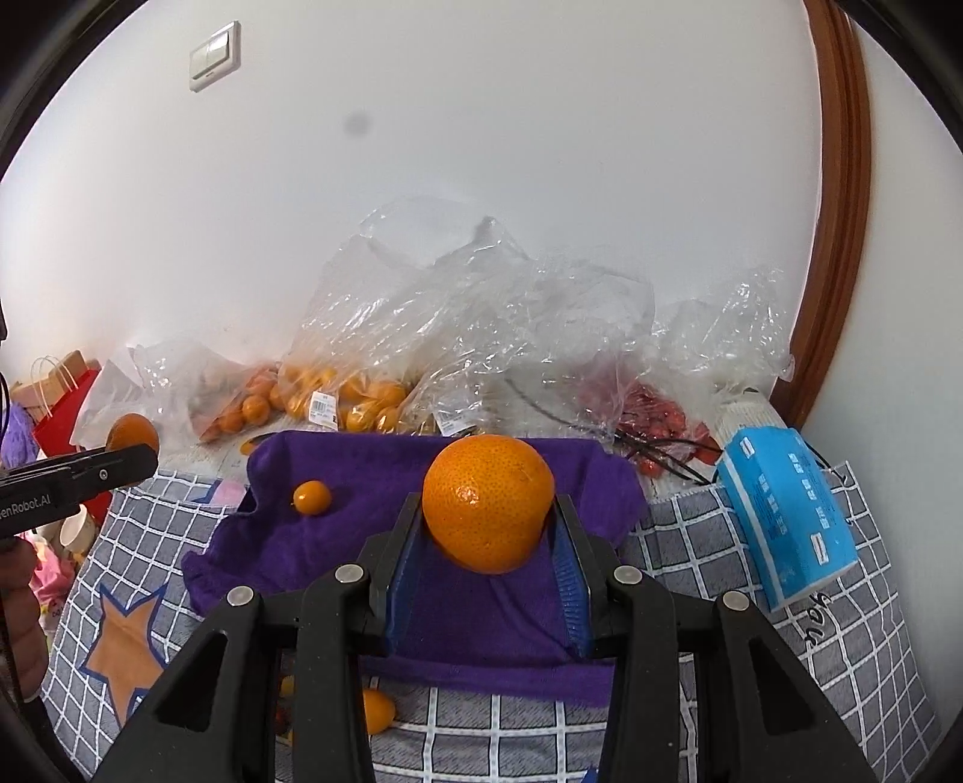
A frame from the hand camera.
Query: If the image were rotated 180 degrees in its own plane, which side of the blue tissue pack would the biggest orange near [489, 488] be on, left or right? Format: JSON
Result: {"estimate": "right"}
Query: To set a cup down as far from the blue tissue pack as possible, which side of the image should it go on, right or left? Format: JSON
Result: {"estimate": "left"}
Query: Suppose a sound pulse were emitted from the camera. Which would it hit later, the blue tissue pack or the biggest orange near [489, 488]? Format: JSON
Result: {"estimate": "the blue tissue pack"}
